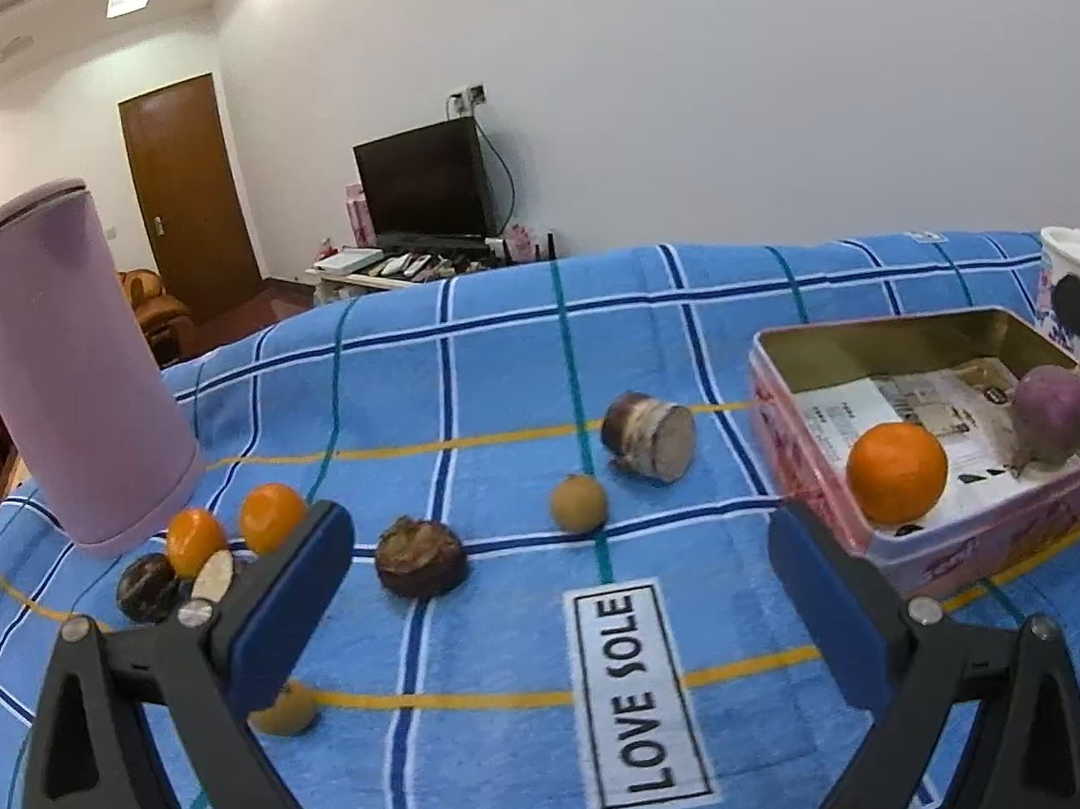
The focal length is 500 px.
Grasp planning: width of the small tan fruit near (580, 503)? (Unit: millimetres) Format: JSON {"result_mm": 25}
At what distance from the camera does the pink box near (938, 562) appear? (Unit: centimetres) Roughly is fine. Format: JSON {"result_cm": 13}
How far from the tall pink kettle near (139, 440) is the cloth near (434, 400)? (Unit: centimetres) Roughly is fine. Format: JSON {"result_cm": 20}
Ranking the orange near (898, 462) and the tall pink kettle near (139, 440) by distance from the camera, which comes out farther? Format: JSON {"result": "tall pink kettle"}
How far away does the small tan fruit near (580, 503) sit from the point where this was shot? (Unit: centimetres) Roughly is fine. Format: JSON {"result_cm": 21}
